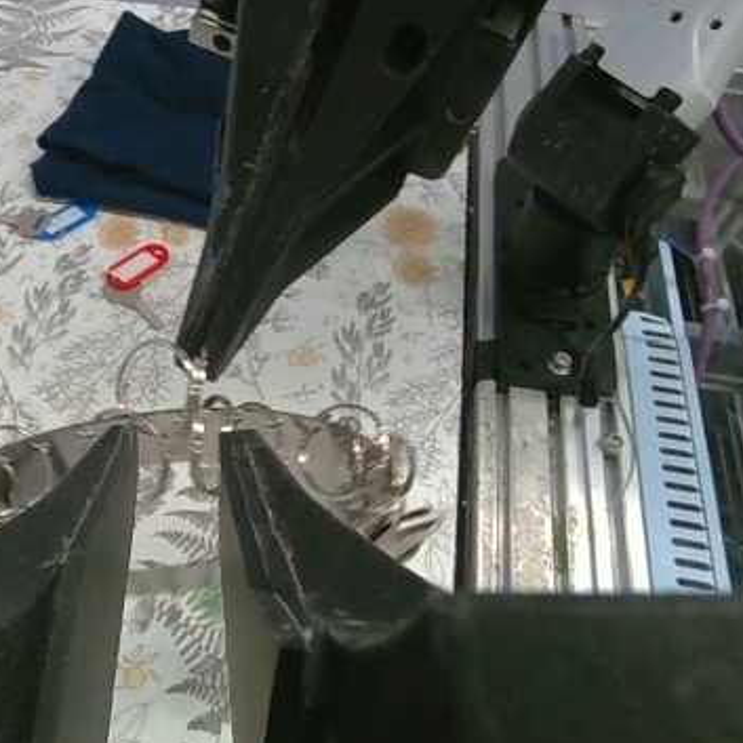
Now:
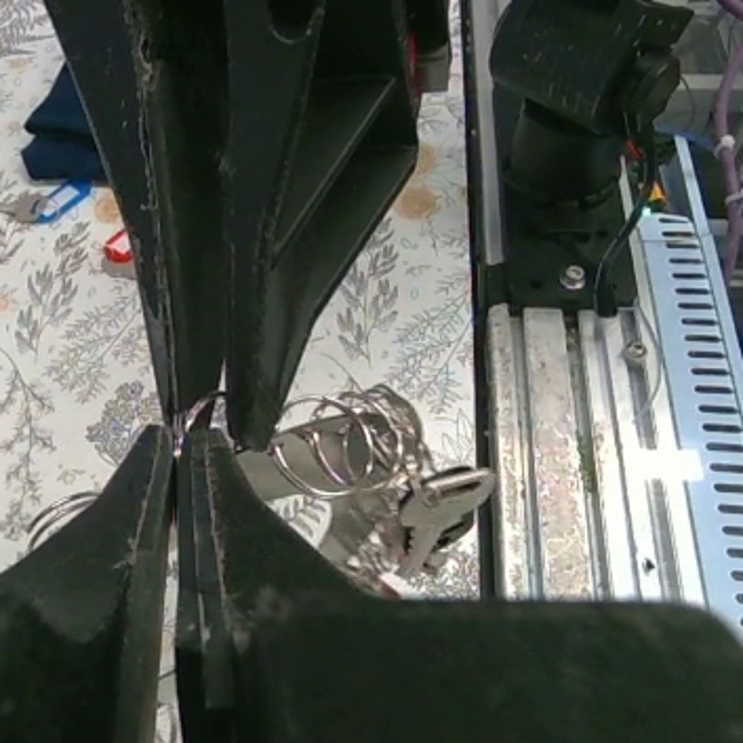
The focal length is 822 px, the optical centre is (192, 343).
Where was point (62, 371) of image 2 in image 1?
[52, 392]
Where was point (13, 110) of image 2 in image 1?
[24, 122]
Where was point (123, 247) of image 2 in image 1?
[127, 273]
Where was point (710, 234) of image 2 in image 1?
[686, 338]
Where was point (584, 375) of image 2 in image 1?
[562, 459]
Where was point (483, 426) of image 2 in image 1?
[462, 496]
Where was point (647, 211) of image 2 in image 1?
[631, 309]
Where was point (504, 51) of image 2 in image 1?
[526, 135]
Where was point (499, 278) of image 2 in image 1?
[490, 355]
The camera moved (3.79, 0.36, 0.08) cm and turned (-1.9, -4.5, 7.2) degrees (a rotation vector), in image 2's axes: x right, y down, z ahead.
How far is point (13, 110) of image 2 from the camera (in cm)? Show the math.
Same point in image 1: (24, 122)
Lens distortion: small
Corrected for the turn = (24, 122) rotated by (1.9, 4.5, -7.2) degrees = (61, 115)
Parallax in x = 61 - 13 = 48 px
Pixels from centre = 61 - 192 = -131 px
Depth = (focal length * move right - pixels from centre * move ahead) / parallax = (822 * 3.79 - (-131) * 0.08) / 48 = (3115.38 - (-10.48)) / 48 = 3125.86 / 48 = 65.1 cm
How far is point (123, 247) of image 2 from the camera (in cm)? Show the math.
Same point in image 1: (127, 273)
Lens distortion: small
Corrected for the turn = (127, 273) rotated by (1.9, 4.5, -7.2) degrees = (181, 250)
Parallax in x = 181 - 123 = 58 px
Pixels from centre = 181 - 192 = -11 px
Depth = (focal length * move right - pixels from centre * move ahead) / parallax = (822 * 3.79 - (-11) * 0.08) / 58 = (3115.38 - (-0.88)) / 58 = 3116.26 / 58 = 53.7 cm
